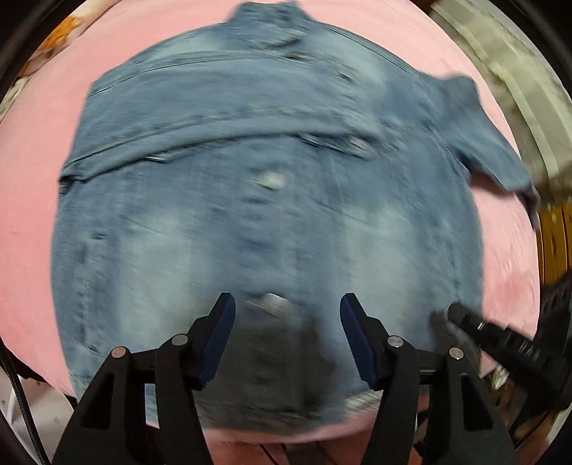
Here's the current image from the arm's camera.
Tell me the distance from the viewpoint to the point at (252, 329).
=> 0.168 m
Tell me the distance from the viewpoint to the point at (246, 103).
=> 0.196 m
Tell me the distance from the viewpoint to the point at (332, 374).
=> 0.170 m
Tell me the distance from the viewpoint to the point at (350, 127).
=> 0.206 m
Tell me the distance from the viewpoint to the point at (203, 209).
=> 0.176 m
